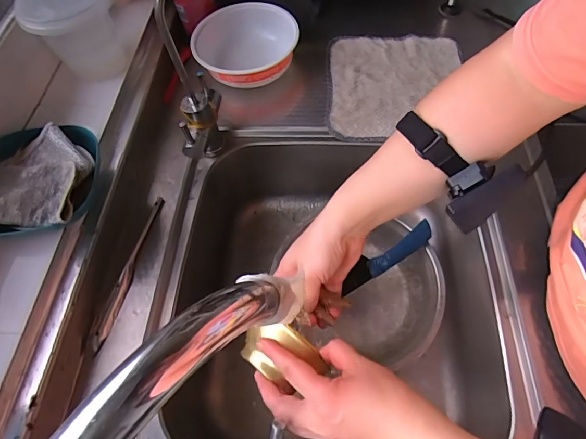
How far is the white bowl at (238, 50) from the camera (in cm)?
65.9
